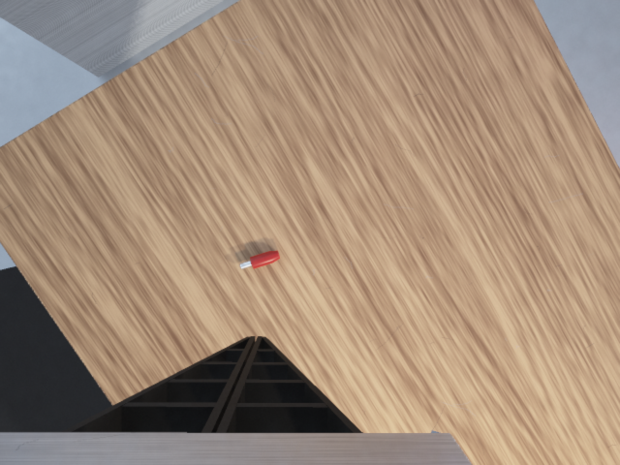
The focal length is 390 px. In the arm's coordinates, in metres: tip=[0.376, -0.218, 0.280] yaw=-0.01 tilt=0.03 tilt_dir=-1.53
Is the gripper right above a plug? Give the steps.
Plug: pixel (261, 260)
Going straight down, the gripper lands at: (277, 268)
Gap right in the image ≈ -0.014 m
Gap up in the image ≈ 0.009 m
Image right, in the arm's axes = (cos(yaw), sin(yaw)) = (cos(-0.01), sin(-0.01)) = (1.000, -0.010)
Image up, in the arm's axes = (-sin(yaw), cos(yaw)) = (0.010, 1.000)
Move = gap right × image right + gap up × image up = -0.014 × (1.000, -0.010) + 0.009 × (0.010, 1.000) = (-0.014, 0.009) m
New position = tip + move = (0.376, -0.218) + (-0.014, 0.009) = (0.362, -0.209) m
Distance to move = √((-0.014)² + 0.009²) = 0.017 m
Lined up (within 0.02 m)? 0.017 < 0.02, so yes
